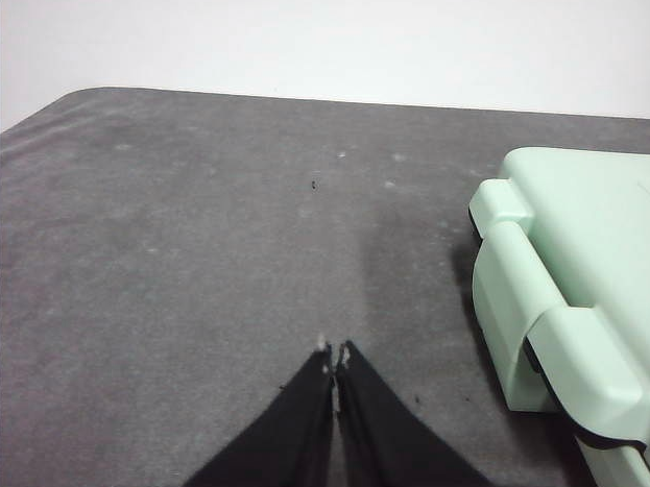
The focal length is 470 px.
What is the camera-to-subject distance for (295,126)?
0.60m

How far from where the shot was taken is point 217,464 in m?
0.07

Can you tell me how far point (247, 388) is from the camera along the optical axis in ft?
0.84

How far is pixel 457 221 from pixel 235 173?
0.22 m

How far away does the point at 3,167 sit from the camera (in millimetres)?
461

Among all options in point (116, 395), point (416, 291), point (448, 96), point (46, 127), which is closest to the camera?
point (116, 395)

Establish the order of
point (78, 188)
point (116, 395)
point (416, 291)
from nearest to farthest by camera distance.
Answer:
point (116, 395) < point (416, 291) < point (78, 188)

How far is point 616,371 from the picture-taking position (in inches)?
6.79

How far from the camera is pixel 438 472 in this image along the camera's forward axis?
67 millimetres

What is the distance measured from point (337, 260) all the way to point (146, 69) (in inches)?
18.96

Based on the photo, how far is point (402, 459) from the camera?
0.232 feet

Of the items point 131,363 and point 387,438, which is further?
point 131,363

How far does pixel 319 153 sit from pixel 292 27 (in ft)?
0.73

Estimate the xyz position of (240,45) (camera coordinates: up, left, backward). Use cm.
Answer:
(27.1, 11.5, -65.5)

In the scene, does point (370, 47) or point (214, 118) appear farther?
point (370, 47)

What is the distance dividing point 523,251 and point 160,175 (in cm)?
34.7

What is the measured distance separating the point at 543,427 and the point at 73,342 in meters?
0.26

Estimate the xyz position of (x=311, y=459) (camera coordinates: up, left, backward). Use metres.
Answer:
(-0.037, 0.002, -0.082)

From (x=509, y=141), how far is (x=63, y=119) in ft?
1.78

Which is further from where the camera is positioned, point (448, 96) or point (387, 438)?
point (448, 96)

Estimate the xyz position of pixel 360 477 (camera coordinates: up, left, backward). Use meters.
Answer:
(-0.042, -0.006, -0.086)

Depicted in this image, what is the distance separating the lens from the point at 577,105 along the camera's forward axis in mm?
695

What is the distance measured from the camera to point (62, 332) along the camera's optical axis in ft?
0.94
